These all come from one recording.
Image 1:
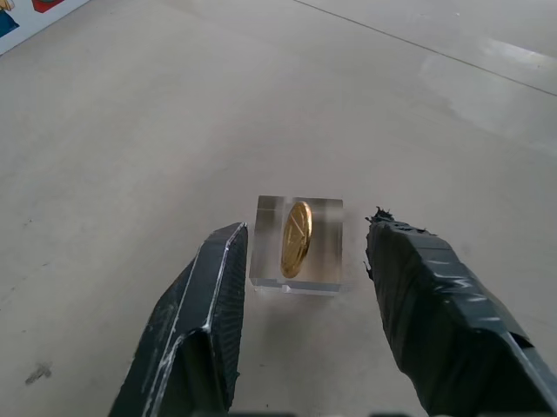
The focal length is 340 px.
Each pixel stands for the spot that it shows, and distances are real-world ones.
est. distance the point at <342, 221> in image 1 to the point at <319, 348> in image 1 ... 1.8in
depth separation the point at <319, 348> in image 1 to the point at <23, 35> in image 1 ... 3.5in
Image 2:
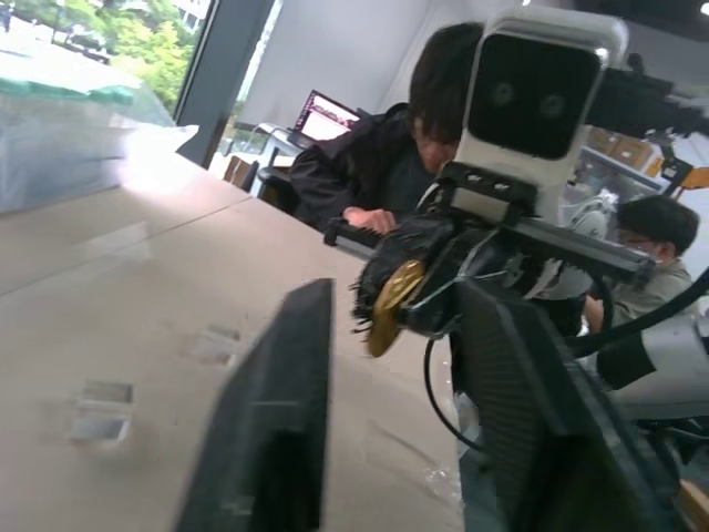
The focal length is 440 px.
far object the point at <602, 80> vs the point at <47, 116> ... The point at <47, 116>
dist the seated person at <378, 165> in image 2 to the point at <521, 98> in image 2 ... 33.7in
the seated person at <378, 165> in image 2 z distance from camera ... 39.2in
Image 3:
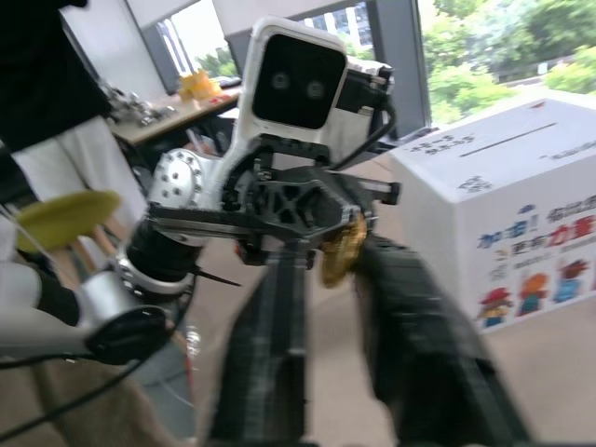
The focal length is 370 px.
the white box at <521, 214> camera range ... 11.9in
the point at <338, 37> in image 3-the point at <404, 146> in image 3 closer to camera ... The point at <338, 37> in image 3
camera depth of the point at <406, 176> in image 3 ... 14.5in
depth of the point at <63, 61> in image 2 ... 17.4in
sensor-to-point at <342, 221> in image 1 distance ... 5.1in
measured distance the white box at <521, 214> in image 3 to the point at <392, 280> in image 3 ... 11.1in
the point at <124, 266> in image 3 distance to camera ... 12.6in
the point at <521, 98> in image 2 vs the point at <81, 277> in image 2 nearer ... The point at <521, 98> in image 2
